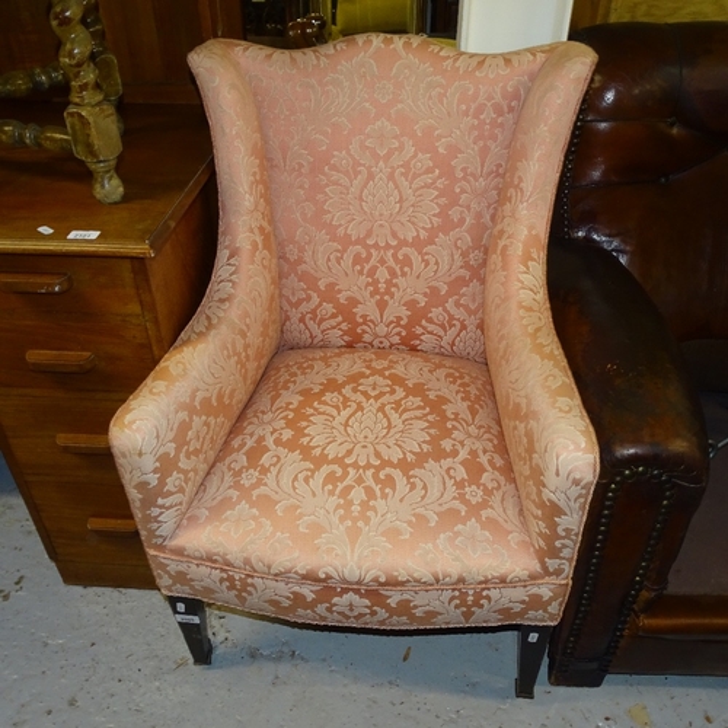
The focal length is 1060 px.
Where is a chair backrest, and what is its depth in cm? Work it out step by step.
Position in the image: (377, 182)
Edges: (345, 40), (421, 348)
Apparent span = sqrt((421 - 345)^2 + (348 - 40)^2) = 317 px
True span: about 51.5 cm
Depth = focal length * true span / apparent span = 1060 * 51.5 / 317 = 172.2 cm
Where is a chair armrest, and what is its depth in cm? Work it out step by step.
Position in the image: (532, 332)
Edges: (545, 577), (549, 57)
Apparent span = sqrt((549 - 545)^2 + (577 - 57)^2) = 520 px
True span: about 77.8 cm
Depth = focal length * true span / apparent span = 1060 * 77.8 / 520 = 158.6 cm
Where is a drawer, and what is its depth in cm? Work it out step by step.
Position in the image: (88, 521)
Edges: (26, 484), (144, 556)
Apparent span = sqrt((144 - 26)^2 + (556 - 484)^2) = 138 px
True span: about 24.0 cm
Depth = focal length * true span / apparent span = 1060 * 24.0 / 138 = 184.3 cm
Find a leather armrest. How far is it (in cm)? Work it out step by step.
Position in the image: (628, 450)
Edges: (602, 677), (610, 254)
Apparent span = sqrt((610 - 602)^2 + (677 - 254)^2) = 423 px
True span: about 60.0 cm
Depth = focal length * true span / apparent span = 1060 * 60.0 / 423 = 150.4 cm
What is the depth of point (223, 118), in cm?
165.5
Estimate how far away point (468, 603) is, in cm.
152.0
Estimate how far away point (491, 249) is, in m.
1.705
